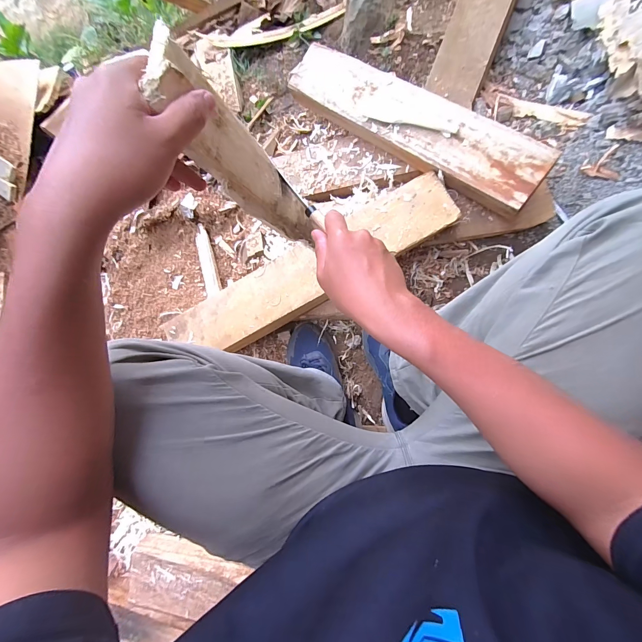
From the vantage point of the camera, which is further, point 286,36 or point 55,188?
point 286,36

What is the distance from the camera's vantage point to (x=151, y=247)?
83.1 cm

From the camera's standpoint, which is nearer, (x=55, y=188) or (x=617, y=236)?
(x=55, y=188)

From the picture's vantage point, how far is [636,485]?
0.221m

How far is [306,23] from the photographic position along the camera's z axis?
3.167 feet

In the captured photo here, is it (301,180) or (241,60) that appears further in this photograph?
(241,60)

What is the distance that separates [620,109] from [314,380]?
2.521ft

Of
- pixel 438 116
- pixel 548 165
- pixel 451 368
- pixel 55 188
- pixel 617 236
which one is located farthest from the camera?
pixel 438 116

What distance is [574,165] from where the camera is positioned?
0.623 meters

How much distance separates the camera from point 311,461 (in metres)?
0.374

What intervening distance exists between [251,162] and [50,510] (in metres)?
0.340

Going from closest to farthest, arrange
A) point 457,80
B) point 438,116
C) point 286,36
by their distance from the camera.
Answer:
point 438,116 → point 457,80 → point 286,36

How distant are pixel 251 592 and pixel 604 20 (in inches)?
41.08

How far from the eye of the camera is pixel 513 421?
10.30 inches

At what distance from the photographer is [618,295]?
12.24 inches

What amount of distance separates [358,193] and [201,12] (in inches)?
40.50

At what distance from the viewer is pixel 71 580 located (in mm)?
224

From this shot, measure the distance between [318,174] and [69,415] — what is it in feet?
2.229

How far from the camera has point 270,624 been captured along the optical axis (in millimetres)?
209

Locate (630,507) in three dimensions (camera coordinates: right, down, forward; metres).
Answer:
(0.213, 0.128, 0.219)

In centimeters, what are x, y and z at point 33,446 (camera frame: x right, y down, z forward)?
(-19.8, 8.6, 21.9)

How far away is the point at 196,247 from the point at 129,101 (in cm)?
64.5

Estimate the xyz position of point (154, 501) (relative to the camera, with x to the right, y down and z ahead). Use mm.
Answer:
(-161, 175, 309)
